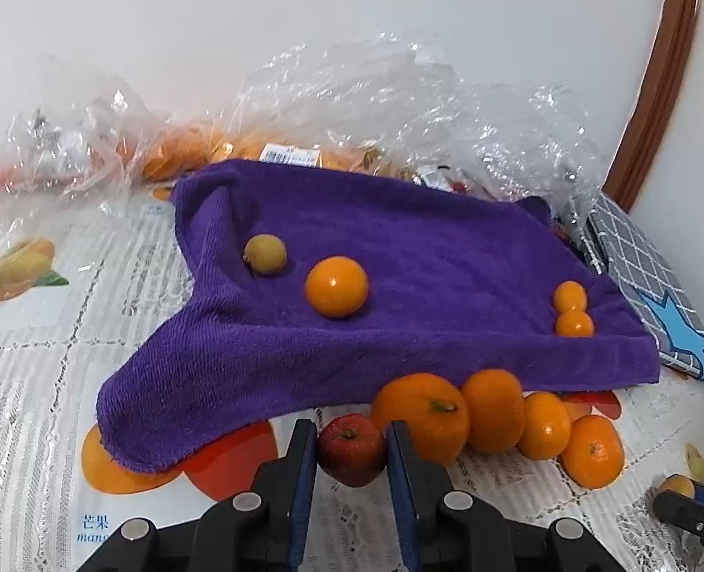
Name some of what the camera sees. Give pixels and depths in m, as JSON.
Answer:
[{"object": "purple towel", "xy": [417, 257], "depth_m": 0.291}, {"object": "small red apple", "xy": [352, 448], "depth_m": 0.104}, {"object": "yellow-brown round fruit", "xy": [266, 254], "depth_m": 0.212}]

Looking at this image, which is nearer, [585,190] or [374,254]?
[374,254]

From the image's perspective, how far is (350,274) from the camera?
197mm

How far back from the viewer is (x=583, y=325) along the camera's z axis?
23.3cm

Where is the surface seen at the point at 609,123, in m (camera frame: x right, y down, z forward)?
(0.490, -0.335, 0.540)

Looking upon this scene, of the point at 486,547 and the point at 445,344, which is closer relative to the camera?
the point at 486,547

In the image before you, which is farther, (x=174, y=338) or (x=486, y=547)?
(x=174, y=338)

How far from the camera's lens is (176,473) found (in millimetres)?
115

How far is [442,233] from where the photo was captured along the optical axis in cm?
34.6

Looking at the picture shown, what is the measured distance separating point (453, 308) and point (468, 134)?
0.273 meters

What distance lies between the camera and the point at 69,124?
22.3 cm

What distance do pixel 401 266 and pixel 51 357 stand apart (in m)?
0.235

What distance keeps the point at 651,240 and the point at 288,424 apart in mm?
755

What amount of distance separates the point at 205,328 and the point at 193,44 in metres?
0.388

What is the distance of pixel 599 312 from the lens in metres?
0.272

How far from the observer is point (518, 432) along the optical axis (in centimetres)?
14.8

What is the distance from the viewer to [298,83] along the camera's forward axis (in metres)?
0.367

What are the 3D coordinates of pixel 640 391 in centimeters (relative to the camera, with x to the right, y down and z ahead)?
(24.8, 8.0, 23.6)
